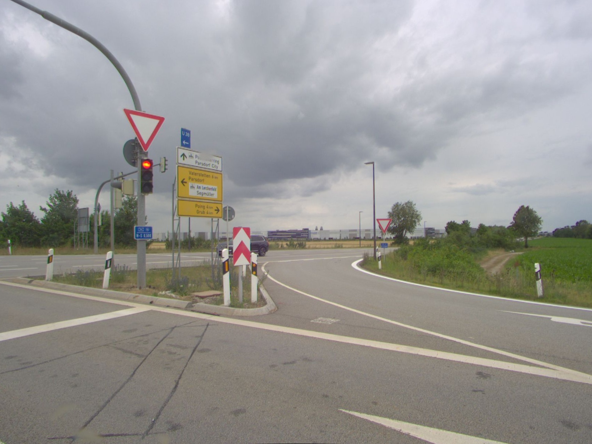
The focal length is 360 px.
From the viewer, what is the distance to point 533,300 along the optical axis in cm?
1018

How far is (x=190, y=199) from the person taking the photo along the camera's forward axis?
12.7 meters

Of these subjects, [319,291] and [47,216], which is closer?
[319,291]

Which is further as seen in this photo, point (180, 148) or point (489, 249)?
point (489, 249)

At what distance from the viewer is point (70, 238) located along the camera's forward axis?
1513 inches

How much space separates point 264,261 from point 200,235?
78.8 ft

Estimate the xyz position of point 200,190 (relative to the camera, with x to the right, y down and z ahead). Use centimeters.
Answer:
(-344, -107, 1305)

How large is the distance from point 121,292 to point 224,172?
6.49m

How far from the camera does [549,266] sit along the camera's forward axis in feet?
110

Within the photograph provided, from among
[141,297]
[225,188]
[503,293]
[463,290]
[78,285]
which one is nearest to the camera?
[141,297]

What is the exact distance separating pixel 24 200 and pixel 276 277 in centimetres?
3838

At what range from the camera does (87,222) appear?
105 feet

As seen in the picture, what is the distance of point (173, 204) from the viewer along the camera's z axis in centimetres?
1254

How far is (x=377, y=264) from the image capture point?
23421 mm

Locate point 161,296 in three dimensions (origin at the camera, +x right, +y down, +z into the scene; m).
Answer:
(-3.05, 1.61, 8.20)

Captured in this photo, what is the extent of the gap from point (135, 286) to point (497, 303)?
959 cm

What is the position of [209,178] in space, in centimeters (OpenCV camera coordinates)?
(-318, -155, 1343)

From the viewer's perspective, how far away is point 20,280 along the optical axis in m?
11.5

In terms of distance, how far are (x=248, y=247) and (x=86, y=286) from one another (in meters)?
5.22

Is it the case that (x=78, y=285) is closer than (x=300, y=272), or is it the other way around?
(x=78, y=285)

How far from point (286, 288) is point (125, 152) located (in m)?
5.76

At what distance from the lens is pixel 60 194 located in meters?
40.9

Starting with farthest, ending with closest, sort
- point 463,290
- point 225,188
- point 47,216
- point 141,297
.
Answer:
1. point 47,216
2. point 225,188
3. point 463,290
4. point 141,297
